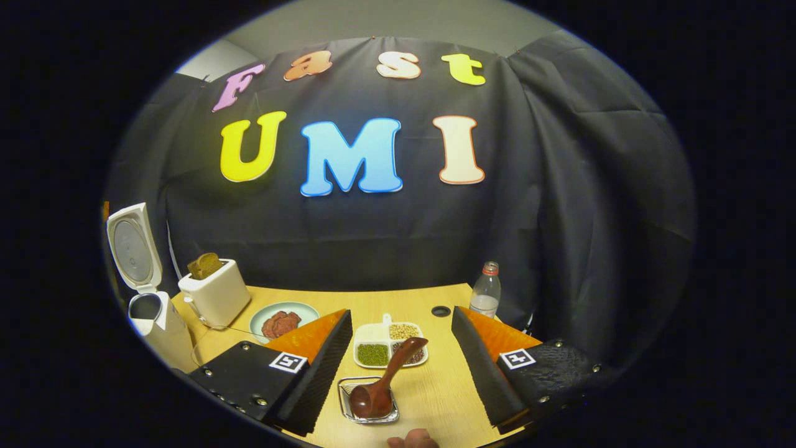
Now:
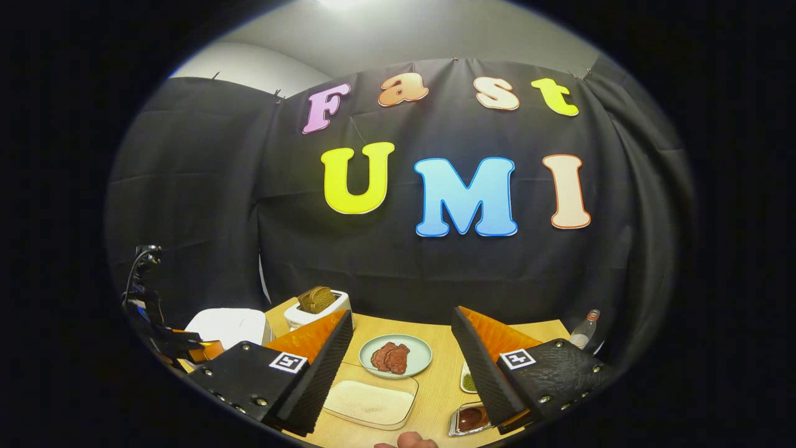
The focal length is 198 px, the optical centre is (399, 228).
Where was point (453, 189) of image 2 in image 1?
[336, 148]
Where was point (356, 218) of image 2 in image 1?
[247, 185]
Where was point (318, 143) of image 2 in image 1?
[223, 119]
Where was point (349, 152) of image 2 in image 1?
[246, 123]
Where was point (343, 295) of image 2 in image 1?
[230, 262]
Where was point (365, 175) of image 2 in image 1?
[257, 142]
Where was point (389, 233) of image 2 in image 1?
[278, 197]
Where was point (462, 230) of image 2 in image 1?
[346, 187]
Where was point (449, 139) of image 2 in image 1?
[340, 105]
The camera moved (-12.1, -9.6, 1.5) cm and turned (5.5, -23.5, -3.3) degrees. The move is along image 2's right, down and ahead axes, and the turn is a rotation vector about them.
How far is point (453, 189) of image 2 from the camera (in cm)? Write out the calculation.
Match in image 1: (336, 148)
Lens distortion: too large to triangulate
Depth ≈ 64.4 cm
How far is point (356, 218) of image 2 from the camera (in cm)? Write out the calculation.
Match in image 1: (247, 185)
Lens distortion: too large to triangulate
Depth ≈ 74.7 cm
